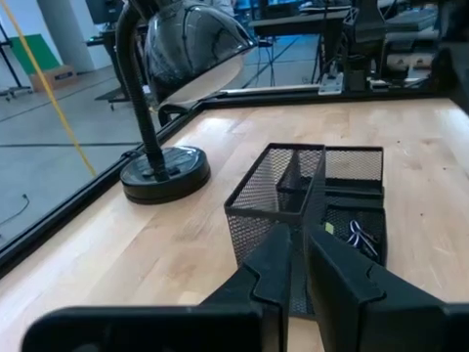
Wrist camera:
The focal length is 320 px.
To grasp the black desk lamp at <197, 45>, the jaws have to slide left.
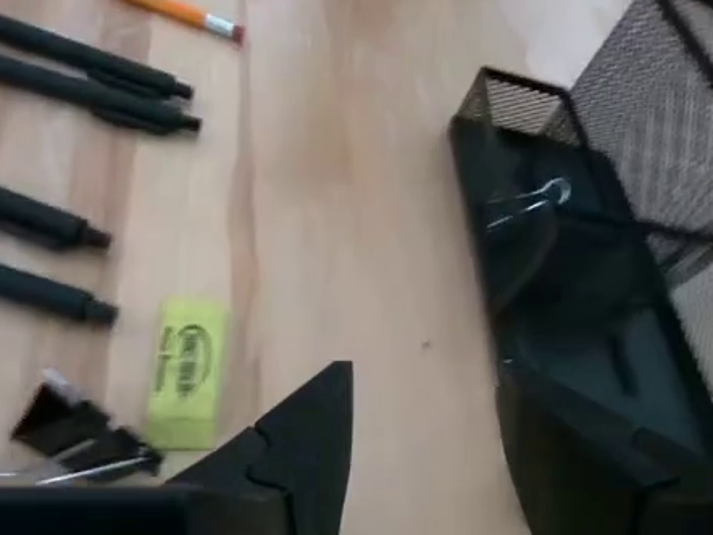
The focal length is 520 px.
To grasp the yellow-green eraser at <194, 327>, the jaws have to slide left.
